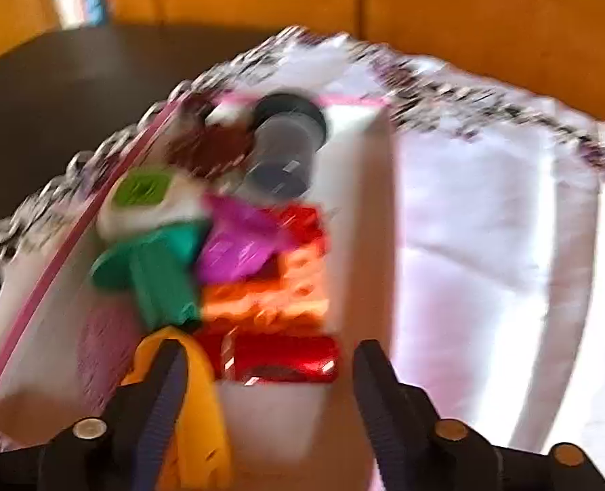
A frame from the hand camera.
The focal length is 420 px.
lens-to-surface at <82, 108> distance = 0.41 m
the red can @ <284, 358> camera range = 0.17 m
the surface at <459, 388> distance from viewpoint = 0.19 m
